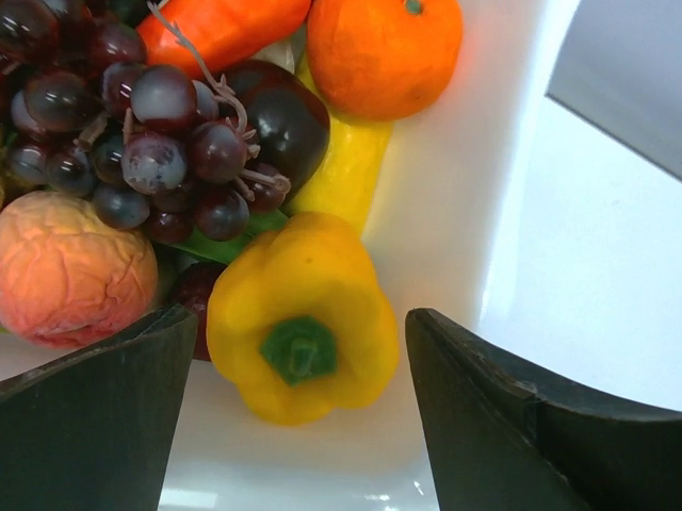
Between point (100,406) and point (207,210), what's closest to the camera? Reply in plain English. point (100,406)
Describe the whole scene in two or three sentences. A white container holds an assortment of fruit and vegetables, some of which look artificial, including dark grapes, a yellow bell pepper and a round orange fruit. Two dark gripper fingers reach in from the bottom of the view, on either side of the pepper. A plain white surface and a grey area lie outside the container on the right.
How far into the scene is point (227,463), counting from the camera? In cm, please. Roughly is fine. Reply in plain English. It's 15 centimeters away.
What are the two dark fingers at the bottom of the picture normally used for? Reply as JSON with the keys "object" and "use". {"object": "gripper fingers", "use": "grasping and holding objects"}
Work out how far point (133,253) is from the camera's viewpoint. In cm, please. Roughly is fine. Reply in plain English. Maybe 17 centimeters.
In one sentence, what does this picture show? The picture shows a gripper's dark fingers over a white container of colourful fruit and vegetables.
